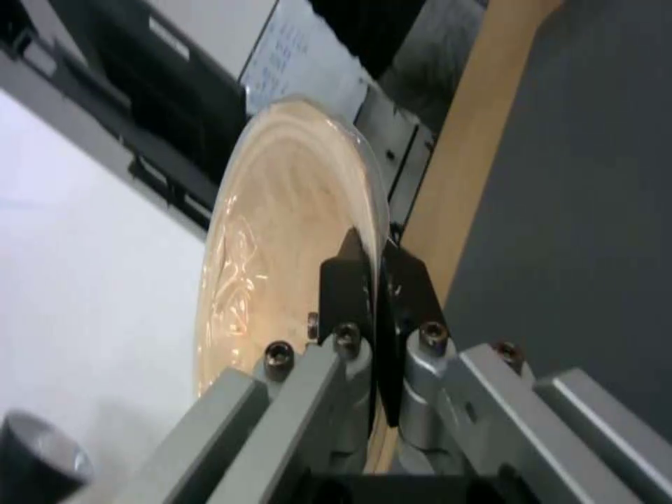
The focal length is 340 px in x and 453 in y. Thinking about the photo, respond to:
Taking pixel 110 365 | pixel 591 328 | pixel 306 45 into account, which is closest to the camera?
pixel 591 328

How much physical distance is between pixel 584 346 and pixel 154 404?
2.104ft

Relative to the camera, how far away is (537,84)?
0.492 m

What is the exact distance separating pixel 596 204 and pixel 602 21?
225 mm

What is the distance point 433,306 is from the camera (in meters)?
0.108

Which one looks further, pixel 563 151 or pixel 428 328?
pixel 563 151

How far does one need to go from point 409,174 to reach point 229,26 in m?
1.758

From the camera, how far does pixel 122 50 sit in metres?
0.705

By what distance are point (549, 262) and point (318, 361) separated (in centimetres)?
32.8

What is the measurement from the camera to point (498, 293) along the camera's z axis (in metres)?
0.381

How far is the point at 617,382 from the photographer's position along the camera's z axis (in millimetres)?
234

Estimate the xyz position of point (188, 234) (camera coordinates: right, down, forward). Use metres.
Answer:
(-0.280, -0.029, 0.652)

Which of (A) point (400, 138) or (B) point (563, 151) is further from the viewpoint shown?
(A) point (400, 138)

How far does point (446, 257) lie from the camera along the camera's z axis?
521 mm

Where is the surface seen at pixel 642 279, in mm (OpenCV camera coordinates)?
(224, 14, 247)

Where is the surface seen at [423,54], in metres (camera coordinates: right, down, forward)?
(0.285, -0.487, 1.104)

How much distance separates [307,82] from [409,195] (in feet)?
3.586

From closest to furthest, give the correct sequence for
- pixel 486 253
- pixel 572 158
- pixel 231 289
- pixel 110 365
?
1. pixel 231 289
2. pixel 572 158
3. pixel 486 253
4. pixel 110 365

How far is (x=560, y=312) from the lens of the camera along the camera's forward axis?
0.298m

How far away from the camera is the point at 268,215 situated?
19.3 cm

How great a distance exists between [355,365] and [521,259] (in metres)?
0.340

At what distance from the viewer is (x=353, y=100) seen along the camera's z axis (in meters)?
2.833

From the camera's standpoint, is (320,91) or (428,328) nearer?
(428,328)
